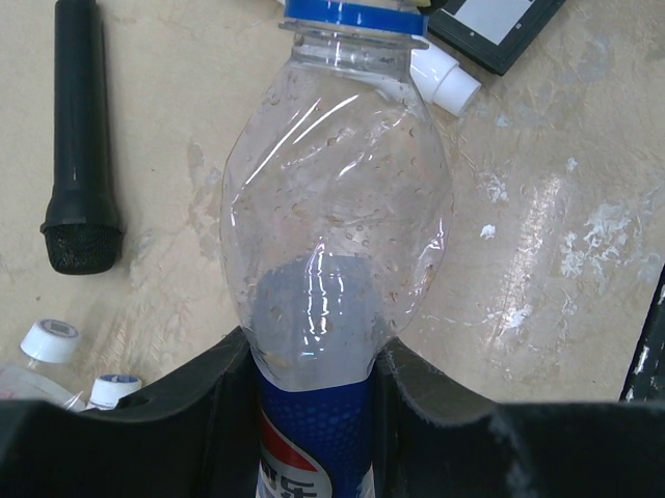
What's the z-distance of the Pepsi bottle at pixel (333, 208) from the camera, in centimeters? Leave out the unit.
8.5
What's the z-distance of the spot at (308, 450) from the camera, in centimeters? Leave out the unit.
9.9
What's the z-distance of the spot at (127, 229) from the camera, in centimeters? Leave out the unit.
31.3
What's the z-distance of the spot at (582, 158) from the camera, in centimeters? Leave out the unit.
26.6
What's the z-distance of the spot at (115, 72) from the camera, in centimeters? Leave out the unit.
33.0
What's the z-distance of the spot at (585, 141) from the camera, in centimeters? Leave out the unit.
26.6
